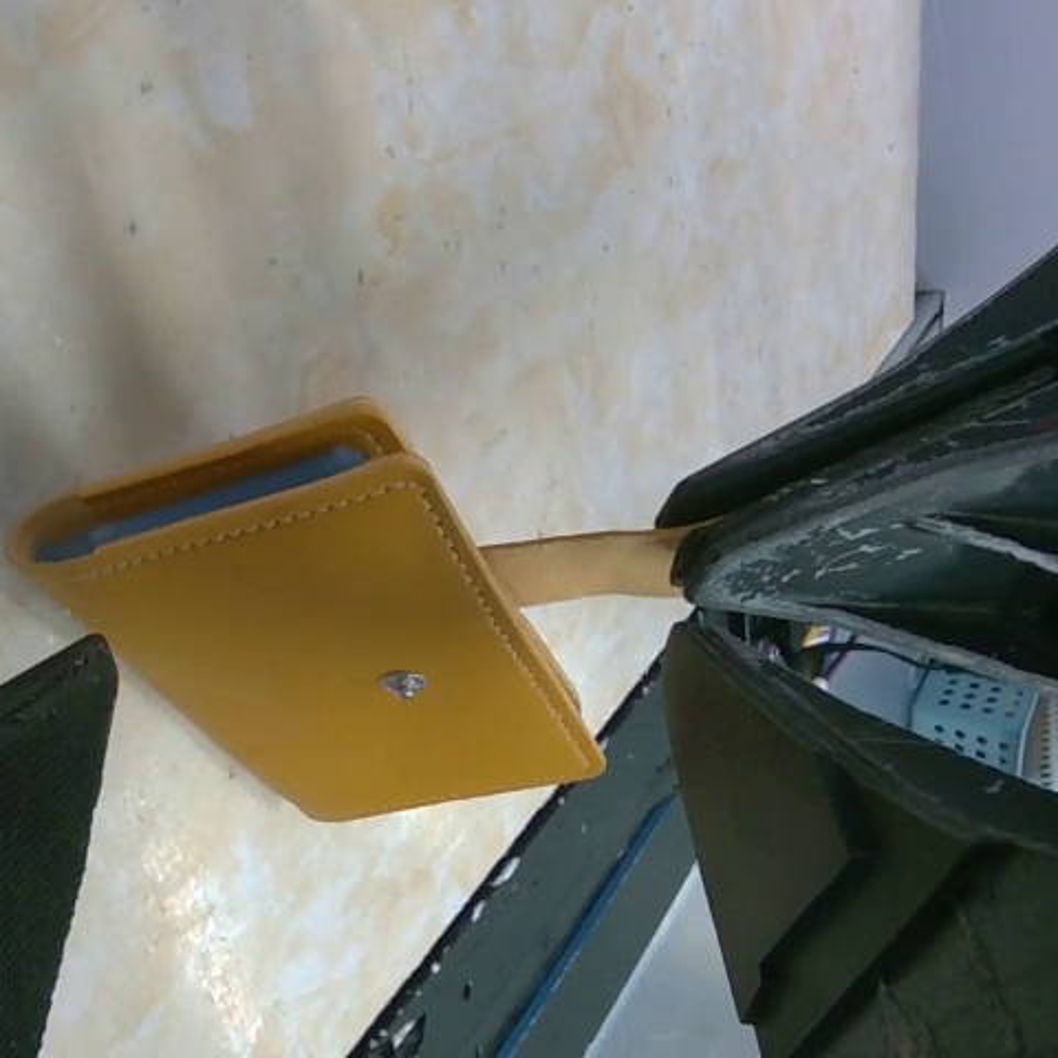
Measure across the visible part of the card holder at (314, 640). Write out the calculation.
Physical size ≈ 10.6 cm
Opposite edges: (51, 502), (578, 698)
Apparent size = √((578 - 51)² + (698 - 502)²) = 562 px
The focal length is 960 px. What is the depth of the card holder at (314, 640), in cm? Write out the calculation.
Depth = focal length · physical size / apparent size = 960 · 10.6 / 562 = 18.1 cm
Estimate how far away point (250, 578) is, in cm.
15.8
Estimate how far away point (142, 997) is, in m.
0.208
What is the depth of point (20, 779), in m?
0.106
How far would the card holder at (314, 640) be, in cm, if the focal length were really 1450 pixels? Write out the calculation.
Depth = focal length · physical size / apparent size = 1450 · 10.6 / 562 = 27.3 cm
